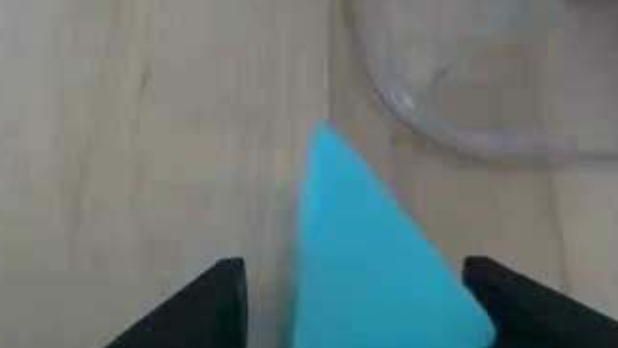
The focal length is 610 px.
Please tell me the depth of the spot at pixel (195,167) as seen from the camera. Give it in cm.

11.5 cm.

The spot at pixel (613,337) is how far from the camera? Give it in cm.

7.3 cm.

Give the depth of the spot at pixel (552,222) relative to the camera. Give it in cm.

11.8 cm.

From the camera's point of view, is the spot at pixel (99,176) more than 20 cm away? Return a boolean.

False

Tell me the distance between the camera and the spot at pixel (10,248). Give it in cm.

10.5 cm.

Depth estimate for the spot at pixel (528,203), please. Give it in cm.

11.9 cm.

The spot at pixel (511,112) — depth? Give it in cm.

12.7 cm.

